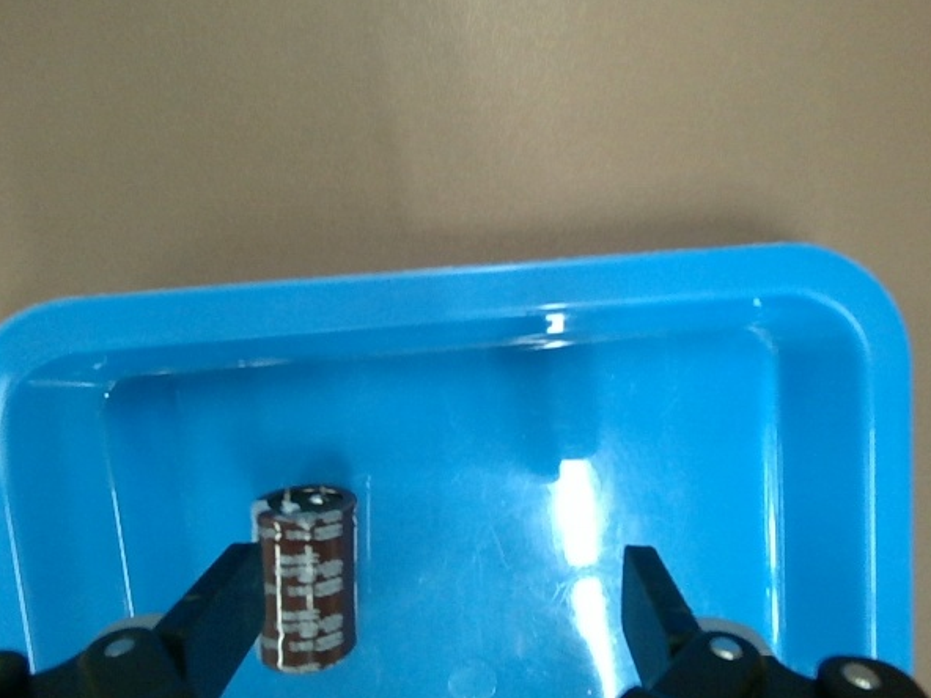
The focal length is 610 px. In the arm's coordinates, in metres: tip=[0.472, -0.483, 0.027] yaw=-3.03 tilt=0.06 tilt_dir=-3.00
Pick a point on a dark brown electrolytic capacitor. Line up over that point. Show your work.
Dark brown electrolytic capacitor: pixel (304, 524)
Going straight down, the gripper lands at: (443, 534)
Gap right in the picture ≈ -0.038 m
Gap up in the picture ≈ 0.014 m
Picture right, in the arm's axes = (cos(yaw), sin(yaw)) = (cos(-3.03), sin(-3.03)) = (-0.994, -0.111)
Picture up, in the arm's axes = (-sin(yaw), cos(yaw)) = (0.111, -0.994)
Move = gap right · picture right + gap up · picture up = -0.038 · (-0.994, -0.111) + 0.014 · (0.111, -0.994) = (0.039, -0.010) m
New position = tip + move = (0.472, -0.483) + (0.039, -0.010) = (0.511, -0.493) m
Distance to move = √(0.039² + (-0.010)²) = 0.040 m
Lined up before moving (within 0.02 m)? 0.040 ≥ 0.02, so no
